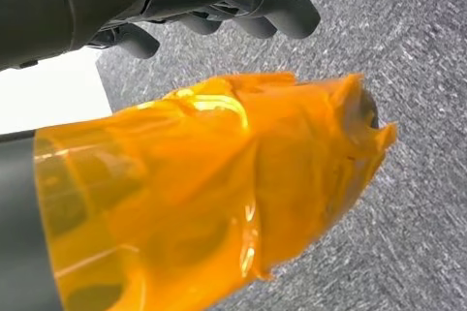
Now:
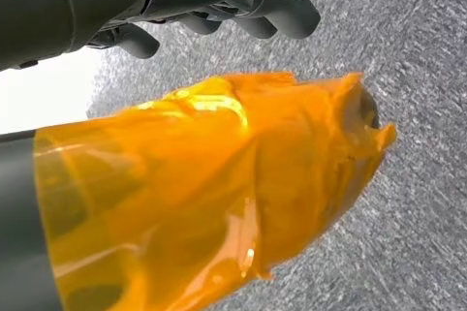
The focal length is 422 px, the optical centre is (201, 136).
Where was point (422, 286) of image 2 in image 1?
[432, 255]
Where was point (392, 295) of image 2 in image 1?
[400, 263]
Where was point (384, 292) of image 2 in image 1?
[392, 258]
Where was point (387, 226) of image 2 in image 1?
[400, 194]
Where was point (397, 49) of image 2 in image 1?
[429, 10]
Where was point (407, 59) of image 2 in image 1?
[439, 21]
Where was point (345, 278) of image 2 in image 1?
[353, 243]
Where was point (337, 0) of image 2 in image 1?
out of view
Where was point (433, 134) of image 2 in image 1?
[459, 102]
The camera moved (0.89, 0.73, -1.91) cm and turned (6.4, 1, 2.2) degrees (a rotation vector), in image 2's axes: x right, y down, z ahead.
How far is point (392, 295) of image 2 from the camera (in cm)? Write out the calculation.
Same point in image 1: (400, 263)
Lens distortion: small
Corrected for the turn = (400, 263) rotated by (-6.4, -1, -2.2) degrees = (405, 307)
Disparity in x = 405 - 392 = 13 px
Pixels from centre = 405 - 201 = 204 px
Depth = (focal length × move right - pixels from centre × move ahead) / disparity = (422 × 0.89 - 204 × (-1.91)) / 13 = (375.58 - (-389.64)) / 13 = 765.22 / 13 = 58.9 cm
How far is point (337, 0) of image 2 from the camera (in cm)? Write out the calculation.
Same point in image 1: out of view, so can't triangulate
Depth ≈ 66.0 cm
